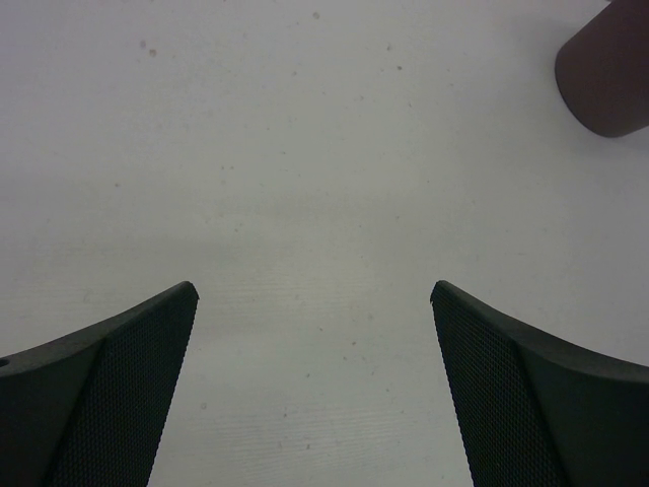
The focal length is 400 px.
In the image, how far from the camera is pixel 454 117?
0.46 meters

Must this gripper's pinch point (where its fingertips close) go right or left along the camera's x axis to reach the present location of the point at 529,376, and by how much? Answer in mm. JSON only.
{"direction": "right", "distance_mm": 47}

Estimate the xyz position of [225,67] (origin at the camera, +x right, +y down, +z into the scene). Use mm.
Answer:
(-101, -171, 375)

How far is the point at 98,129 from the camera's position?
0.32 m

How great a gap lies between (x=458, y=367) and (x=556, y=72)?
57.3 cm

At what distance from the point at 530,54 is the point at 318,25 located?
0.31 metres

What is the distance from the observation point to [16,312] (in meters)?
0.28

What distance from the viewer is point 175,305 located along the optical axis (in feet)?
0.44

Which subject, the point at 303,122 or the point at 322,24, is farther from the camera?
the point at 322,24

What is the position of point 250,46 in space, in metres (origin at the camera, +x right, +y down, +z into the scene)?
(-0.080, -0.199, 0.389)

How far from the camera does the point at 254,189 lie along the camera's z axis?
356 millimetres

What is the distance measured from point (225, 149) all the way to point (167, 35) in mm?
122

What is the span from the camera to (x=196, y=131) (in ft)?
1.15

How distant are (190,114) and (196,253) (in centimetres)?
12.8

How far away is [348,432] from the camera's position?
0.33 m

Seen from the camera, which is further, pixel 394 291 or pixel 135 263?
pixel 394 291

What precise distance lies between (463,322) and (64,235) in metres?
0.30

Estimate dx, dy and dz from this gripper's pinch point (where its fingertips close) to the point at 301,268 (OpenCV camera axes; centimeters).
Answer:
(-1.8, -0.5, 20.5)

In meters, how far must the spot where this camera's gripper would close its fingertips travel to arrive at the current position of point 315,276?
0.21

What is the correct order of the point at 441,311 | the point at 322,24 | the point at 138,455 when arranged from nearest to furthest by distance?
the point at 138,455 → the point at 441,311 → the point at 322,24

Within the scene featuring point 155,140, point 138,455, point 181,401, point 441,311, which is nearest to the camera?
point 138,455

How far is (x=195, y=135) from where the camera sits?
349 millimetres

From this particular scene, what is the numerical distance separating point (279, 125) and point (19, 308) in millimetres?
256

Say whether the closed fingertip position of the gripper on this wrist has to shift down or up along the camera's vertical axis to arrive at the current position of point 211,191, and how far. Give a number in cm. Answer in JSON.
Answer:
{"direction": "up", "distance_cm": 7.2}

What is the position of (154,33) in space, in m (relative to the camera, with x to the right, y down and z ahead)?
(-0.162, -0.195, 0.358)

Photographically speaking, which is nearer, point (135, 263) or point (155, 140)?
point (135, 263)

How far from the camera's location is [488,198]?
1.467ft
